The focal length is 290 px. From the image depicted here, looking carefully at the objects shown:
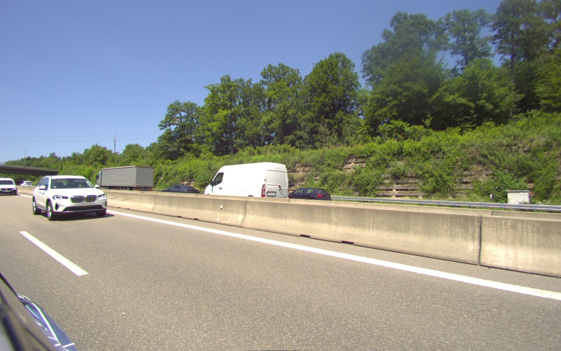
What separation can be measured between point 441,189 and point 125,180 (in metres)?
40.5

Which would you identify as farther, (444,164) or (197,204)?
(444,164)

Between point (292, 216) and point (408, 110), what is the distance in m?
43.4

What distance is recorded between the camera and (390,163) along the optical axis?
29.3 meters

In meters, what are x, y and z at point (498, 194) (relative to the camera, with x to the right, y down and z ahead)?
(17.02, 1.45, 22.29)

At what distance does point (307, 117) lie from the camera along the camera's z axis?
52704 millimetres

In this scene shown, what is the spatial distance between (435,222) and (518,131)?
971 inches

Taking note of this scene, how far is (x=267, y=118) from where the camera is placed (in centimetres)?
5857

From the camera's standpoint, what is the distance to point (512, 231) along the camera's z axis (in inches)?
186

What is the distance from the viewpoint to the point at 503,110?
3883 centimetres

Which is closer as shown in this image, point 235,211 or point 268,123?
point 235,211

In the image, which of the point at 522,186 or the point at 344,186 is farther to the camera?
the point at 344,186

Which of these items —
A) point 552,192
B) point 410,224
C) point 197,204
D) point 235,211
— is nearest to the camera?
point 410,224

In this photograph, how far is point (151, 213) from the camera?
1270cm

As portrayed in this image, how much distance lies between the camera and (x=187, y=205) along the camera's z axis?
11.1m

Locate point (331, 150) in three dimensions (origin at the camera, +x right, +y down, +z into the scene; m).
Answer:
(6.53, -2.72, 34.52)

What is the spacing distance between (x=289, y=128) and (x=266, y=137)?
5.23 m

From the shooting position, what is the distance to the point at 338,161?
33495 mm

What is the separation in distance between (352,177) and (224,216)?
24.0 metres

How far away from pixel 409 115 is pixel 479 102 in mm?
9837

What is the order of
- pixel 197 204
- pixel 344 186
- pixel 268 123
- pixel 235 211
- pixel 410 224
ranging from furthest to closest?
pixel 268 123
pixel 344 186
pixel 197 204
pixel 235 211
pixel 410 224

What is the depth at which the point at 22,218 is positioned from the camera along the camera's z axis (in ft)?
39.1

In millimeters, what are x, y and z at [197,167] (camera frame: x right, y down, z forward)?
(-14125, -1262, 52214)
